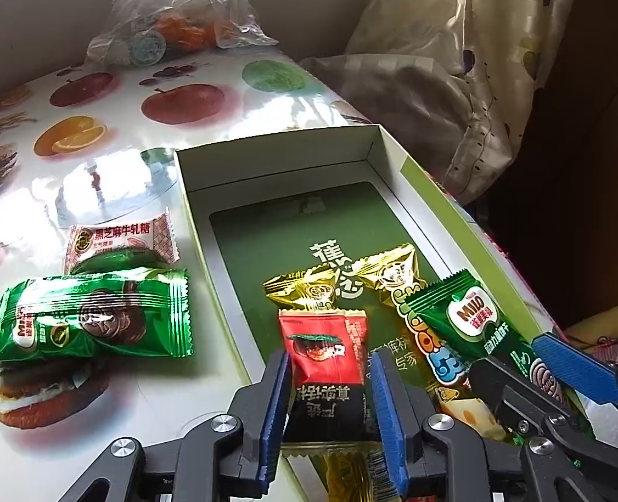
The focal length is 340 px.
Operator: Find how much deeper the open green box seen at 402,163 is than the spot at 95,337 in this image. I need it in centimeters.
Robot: 9.0
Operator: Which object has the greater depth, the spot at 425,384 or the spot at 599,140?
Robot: spot at 599,140
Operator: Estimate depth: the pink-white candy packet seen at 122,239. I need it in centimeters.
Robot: 16.5
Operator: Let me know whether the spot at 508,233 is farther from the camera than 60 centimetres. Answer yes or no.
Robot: yes
